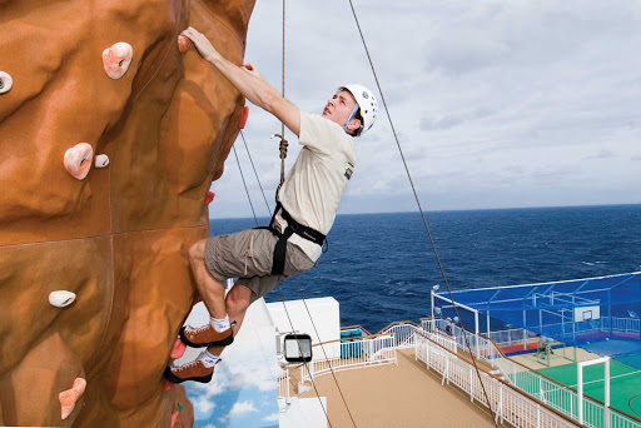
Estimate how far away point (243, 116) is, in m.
4.66
